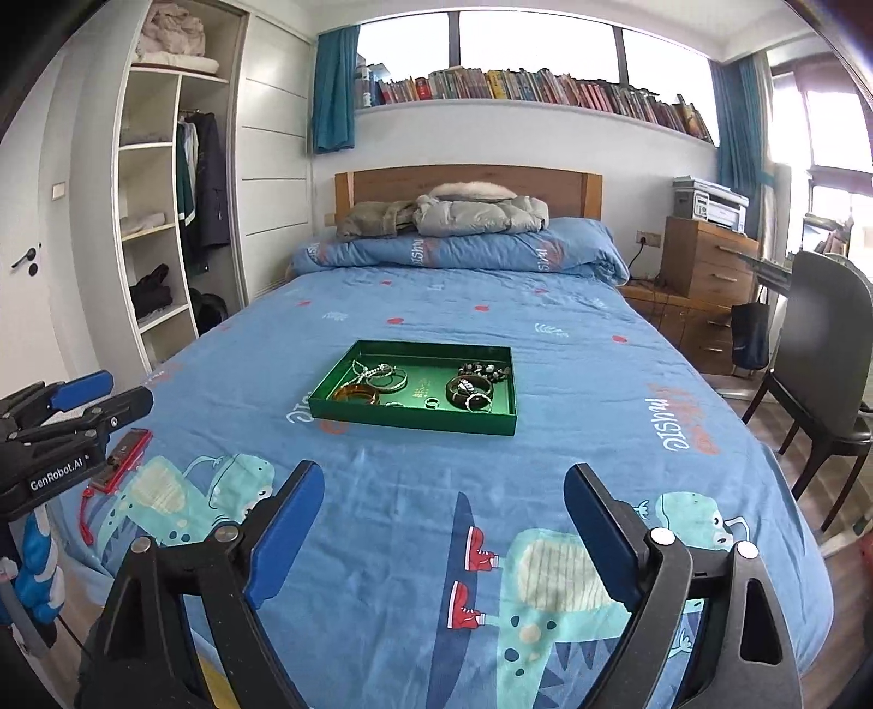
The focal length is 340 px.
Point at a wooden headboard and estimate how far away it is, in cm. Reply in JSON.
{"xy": [571, 193], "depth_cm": 157.6}
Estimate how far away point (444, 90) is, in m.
1.464
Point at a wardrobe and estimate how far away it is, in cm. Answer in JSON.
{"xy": [262, 163], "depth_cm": 134.4}
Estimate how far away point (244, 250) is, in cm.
138.6
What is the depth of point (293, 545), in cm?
7.8
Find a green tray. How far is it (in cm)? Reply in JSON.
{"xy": [429, 362], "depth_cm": 62.6}
